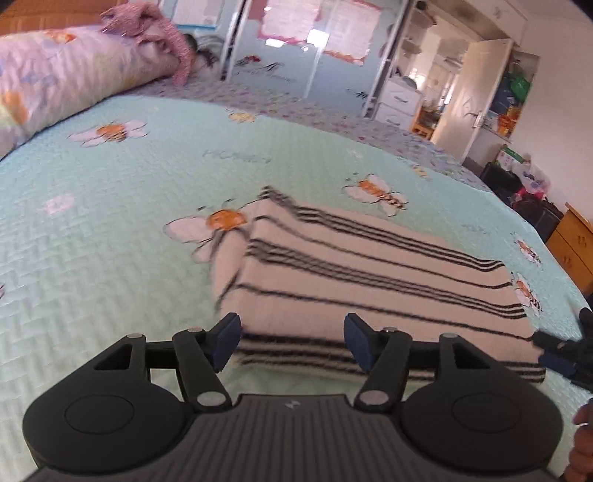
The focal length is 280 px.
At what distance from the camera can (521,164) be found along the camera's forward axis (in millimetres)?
1752

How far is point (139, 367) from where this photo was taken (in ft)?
0.233

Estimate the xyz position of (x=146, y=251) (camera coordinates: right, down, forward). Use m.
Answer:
(-0.125, 0.000, 0.215)

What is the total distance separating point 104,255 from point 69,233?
0.191 ft

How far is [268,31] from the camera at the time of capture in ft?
5.587

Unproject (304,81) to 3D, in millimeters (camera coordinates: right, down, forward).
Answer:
(112, -1445, 2014)

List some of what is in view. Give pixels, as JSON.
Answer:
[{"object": "rolled floral duvet", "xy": [55, 81]}, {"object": "wooden dresser", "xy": [574, 244]}]

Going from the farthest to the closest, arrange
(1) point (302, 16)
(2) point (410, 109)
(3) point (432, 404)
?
(2) point (410, 109) → (1) point (302, 16) → (3) point (432, 404)

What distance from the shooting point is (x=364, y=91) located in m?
2.091

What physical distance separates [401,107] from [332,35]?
2.948 ft

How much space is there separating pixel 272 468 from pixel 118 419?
1.47 inches

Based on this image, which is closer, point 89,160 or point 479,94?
point 89,160

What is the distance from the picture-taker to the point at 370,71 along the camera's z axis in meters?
1.960

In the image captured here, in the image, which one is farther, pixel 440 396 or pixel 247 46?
pixel 247 46

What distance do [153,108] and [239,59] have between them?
6.218 ft

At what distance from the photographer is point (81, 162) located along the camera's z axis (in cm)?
28.6

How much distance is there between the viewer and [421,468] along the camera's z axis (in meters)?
0.037

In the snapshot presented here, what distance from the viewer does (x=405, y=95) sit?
205.0 centimetres
